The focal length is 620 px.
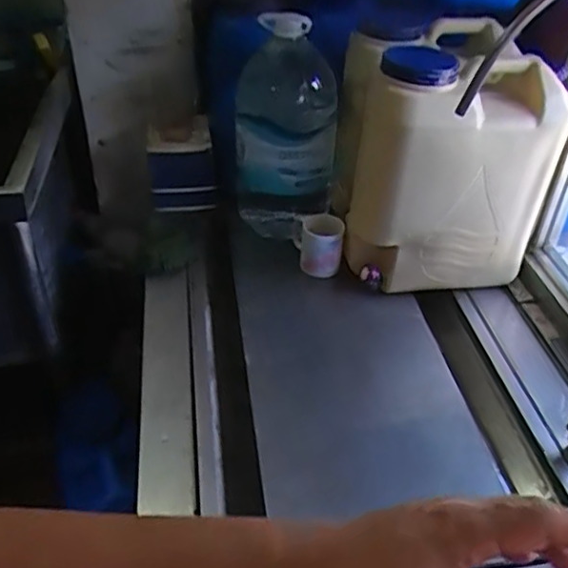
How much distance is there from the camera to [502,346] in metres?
1.106

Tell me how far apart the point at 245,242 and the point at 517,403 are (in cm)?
59.2

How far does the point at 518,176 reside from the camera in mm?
1036

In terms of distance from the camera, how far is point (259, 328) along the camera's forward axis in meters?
1.117

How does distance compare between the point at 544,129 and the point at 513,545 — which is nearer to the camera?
the point at 513,545

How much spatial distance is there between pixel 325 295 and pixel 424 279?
19.1 centimetres

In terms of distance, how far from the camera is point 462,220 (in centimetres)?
107.6

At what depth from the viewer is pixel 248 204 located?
4.116 ft

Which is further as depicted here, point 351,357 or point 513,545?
point 351,357

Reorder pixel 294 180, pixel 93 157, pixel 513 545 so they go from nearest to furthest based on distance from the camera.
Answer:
pixel 513 545 < pixel 294 180 < pixel 93 157

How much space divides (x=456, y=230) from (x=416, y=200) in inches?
4.05

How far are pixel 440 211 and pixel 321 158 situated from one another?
0.959ft

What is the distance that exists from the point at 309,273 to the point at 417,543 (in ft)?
3.116

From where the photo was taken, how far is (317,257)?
120.7 centimetres

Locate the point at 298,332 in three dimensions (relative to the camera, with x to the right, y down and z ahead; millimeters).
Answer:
(27, 88, 1129)

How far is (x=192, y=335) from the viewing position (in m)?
1.083

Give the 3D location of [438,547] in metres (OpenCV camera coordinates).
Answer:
(0.072, 0.122, 0.289)

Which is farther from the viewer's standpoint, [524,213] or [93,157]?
[93,157]

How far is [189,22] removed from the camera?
1.304m

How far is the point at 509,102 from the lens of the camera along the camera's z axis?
1.049 meters

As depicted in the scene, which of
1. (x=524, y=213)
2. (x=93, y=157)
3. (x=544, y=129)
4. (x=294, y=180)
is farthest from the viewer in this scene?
(x=93, y=157)

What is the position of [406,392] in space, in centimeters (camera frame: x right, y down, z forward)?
(20.5, 18.1, 103.5)

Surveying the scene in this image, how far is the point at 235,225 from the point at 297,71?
324 millimetres
